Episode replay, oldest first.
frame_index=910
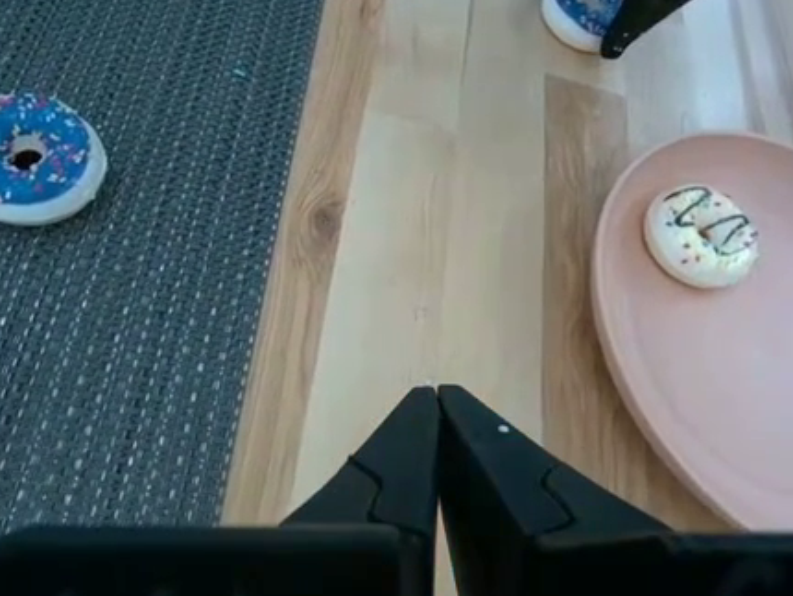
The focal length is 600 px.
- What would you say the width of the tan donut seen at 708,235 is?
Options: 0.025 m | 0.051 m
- 0.051 m
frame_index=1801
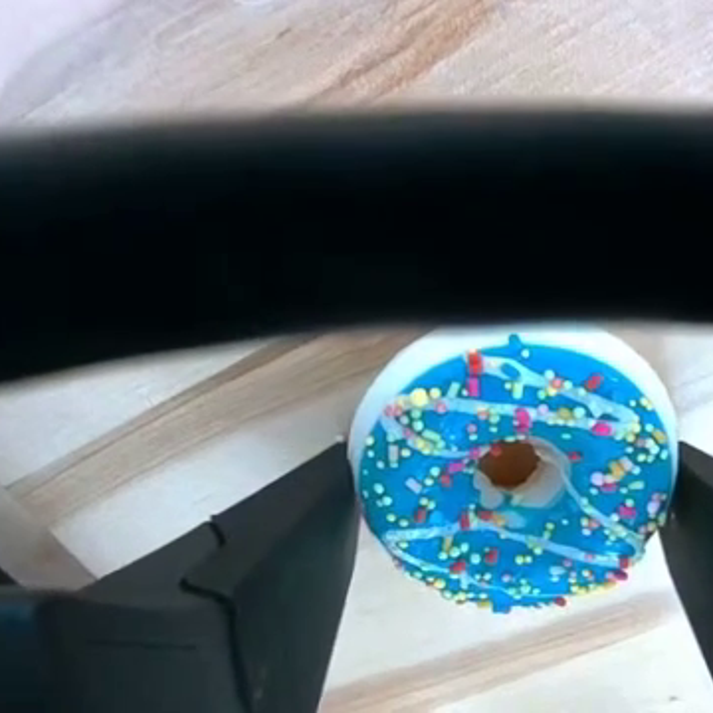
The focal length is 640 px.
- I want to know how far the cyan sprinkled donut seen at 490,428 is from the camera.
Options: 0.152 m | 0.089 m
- 0.089 m
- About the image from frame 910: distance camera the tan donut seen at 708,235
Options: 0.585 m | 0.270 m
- 0.270 m
